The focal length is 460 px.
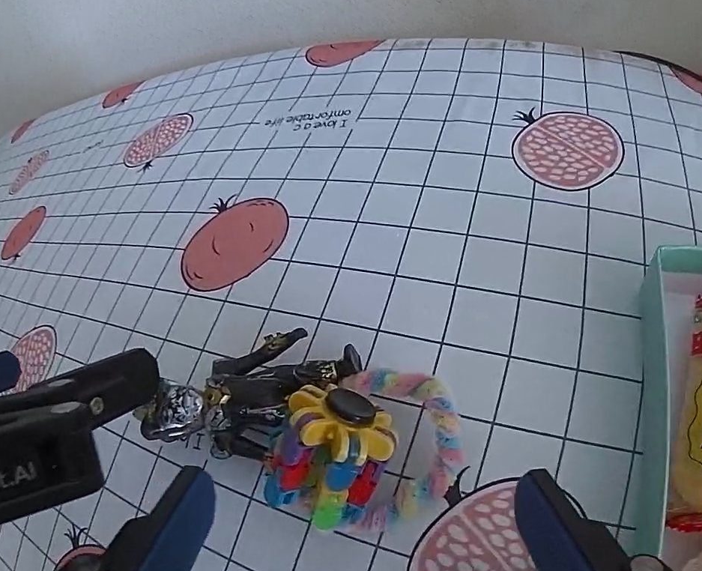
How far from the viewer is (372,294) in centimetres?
21.4

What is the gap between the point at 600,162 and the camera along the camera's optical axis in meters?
0.220

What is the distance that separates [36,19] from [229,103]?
0.485m

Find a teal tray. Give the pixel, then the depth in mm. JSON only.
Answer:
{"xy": [652, 381], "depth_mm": 140}

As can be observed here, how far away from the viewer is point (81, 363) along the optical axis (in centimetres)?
25.1

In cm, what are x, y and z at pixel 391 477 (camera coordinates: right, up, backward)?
(1.6, -7.4, -16.6)

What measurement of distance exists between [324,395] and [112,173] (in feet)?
1.080

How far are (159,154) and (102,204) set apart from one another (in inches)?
2.49

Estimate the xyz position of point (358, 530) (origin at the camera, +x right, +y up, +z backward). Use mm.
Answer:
(3, -93, -158)

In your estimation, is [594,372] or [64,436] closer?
[64,436]

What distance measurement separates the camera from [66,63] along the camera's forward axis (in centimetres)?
57.0

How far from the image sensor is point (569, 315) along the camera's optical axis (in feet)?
0.591

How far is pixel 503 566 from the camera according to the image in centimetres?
13.5

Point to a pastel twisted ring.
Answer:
[443,418]

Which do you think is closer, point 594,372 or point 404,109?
point 594,372

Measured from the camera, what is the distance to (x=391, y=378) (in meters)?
0.168

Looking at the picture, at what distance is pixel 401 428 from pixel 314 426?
5.5 centimetres

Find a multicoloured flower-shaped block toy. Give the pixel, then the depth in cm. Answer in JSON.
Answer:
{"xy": [338, 440], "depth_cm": 13.2}

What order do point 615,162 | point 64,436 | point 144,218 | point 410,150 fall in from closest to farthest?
1. point 64,436
2. point 615,162
3. point 410,150
4. point 144,218

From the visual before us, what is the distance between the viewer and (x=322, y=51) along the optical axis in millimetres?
356
